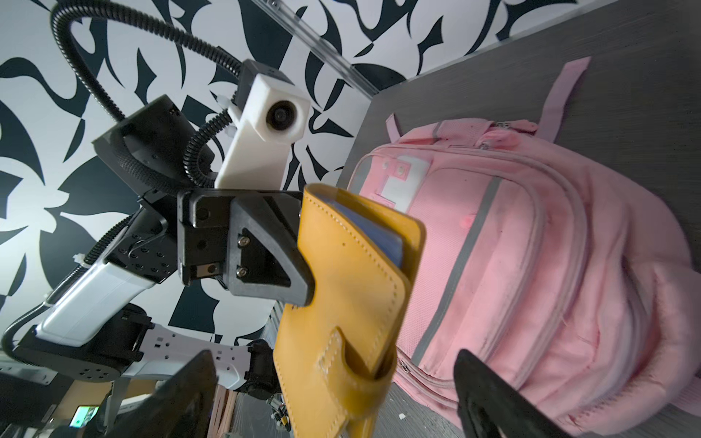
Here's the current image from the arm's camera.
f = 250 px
Operator: Estimate depth: the wallet at (341, 303). Use centimetres.
Robot: ~11 cm
Operator: Is the separation between the spot at (246, 194) and the camera under 30 cm? True or false?
Robot: true
Operator: what is distance of the spot at (550, 206) to the camera
Use centimetres.
Robot: ~21 cm
Operator: Say which is nearer to the lens: the spot at (141, 125) or the spot at (451, 300).
Robot: the spot at (141, 125)
Operator: What's the spatial distance between the wallet at (341, 303) and the spot at (494, 396) (centimetres)?
Robot: ~6 cm
Operator: Say how far the spot at (149, 358) is from the spot at (246, 194). Use centimetres.
Robot: ~38 cm
Operator: Is the spot at (139, 147) set back farther from the camera than the spot at (494, 396)? True or false?
Robot: true
